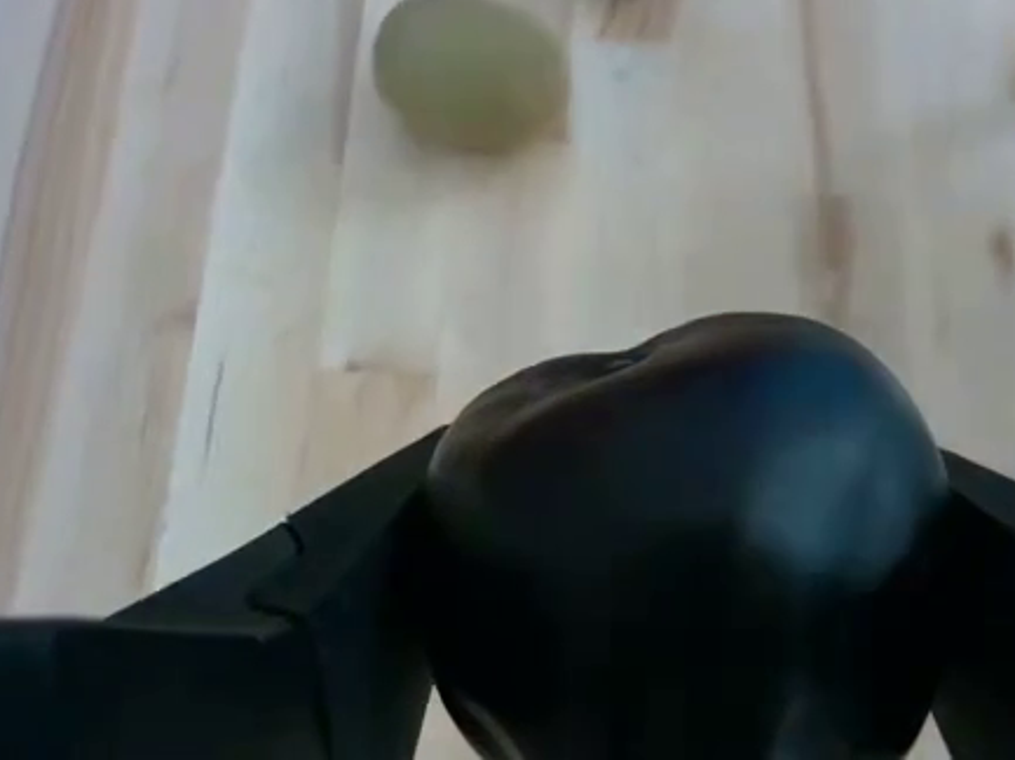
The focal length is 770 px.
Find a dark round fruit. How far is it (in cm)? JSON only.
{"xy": [680, 512], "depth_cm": 6.4}
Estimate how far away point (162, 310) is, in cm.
27.7
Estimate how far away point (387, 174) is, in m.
0.295
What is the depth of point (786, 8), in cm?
32.1
